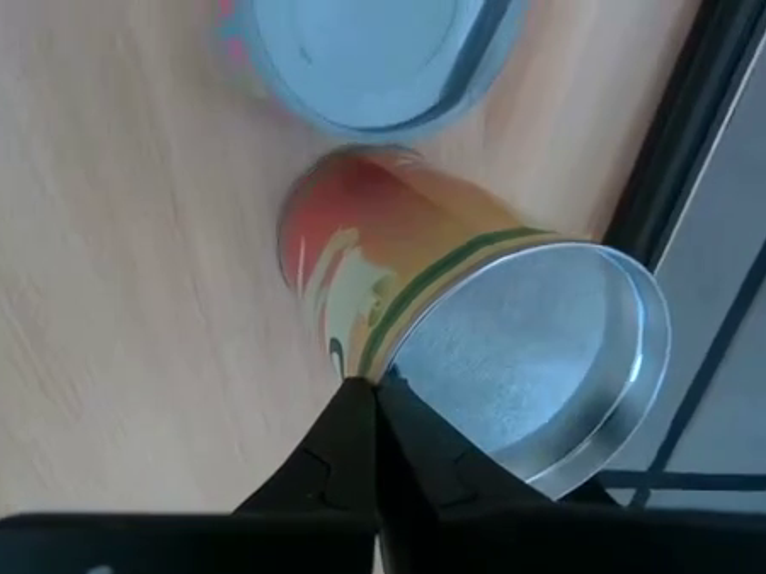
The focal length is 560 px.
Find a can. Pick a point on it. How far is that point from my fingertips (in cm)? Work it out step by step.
Where the fingertips would meet: at (359, 405), depth: about 10.9 cm
Can: at (509, 314), depth: about 12.9 cm
Forward = object depth - fingertip depth = 12.9 - 10.9 = 2.0 cm
Right of the fingertips: about 3.7 cm
Down from the fingertips: about -1.8 cm
Distance = sqrt(forward^2 + right^2 + down^2) = sqrt(2.0^2 + 3.7^2 + (-1.8)^2) = 4.6 cm
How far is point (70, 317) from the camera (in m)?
0.19
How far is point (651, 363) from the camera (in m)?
0.14
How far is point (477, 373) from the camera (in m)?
0.13
